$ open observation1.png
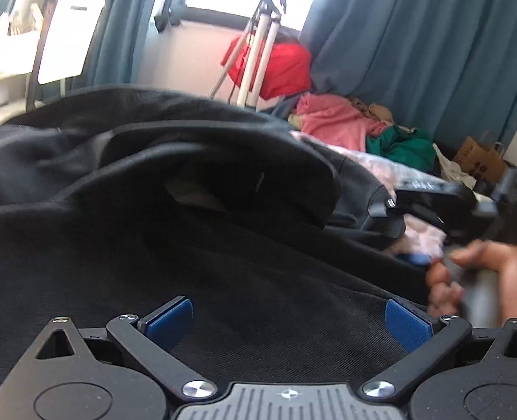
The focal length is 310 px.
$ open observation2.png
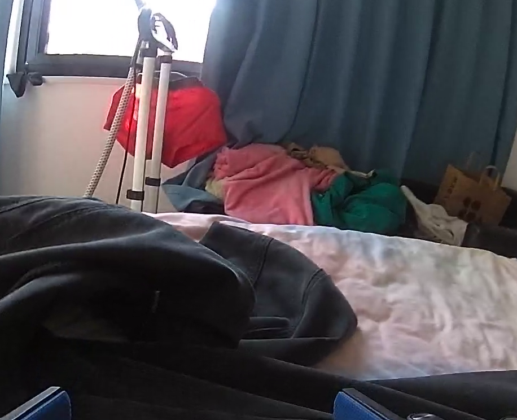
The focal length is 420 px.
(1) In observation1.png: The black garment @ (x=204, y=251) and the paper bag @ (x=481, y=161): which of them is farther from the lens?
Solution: The paper bag.
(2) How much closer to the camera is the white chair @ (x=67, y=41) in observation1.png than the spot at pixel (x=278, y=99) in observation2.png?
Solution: 81.3 centimeters.
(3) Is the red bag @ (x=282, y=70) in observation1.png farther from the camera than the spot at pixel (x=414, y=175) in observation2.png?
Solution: No.
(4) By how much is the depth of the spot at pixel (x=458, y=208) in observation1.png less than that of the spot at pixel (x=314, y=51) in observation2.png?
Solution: 154.7 centimeters.
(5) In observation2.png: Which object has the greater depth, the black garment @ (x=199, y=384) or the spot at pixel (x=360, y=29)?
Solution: The spot at pixel (x=360, y=29).
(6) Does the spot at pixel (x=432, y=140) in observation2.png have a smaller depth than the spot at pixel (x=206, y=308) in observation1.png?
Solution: No.
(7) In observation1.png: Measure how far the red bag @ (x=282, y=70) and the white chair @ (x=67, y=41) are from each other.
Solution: Around 93.6 centimeters.
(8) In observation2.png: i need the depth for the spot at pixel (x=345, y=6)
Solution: Around 174.6 centimeters.
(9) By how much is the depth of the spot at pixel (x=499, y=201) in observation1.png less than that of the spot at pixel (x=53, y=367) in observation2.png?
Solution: 9.3 centimeters.
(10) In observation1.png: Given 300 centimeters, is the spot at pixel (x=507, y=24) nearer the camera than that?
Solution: Yes.
